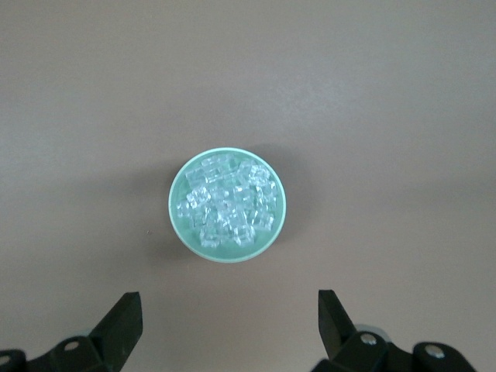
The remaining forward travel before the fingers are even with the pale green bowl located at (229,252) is 7.8 inches.
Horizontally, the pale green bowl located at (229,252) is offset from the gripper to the left.
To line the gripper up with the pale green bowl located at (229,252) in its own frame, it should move 0.5 inches left and 1.7 inches down.
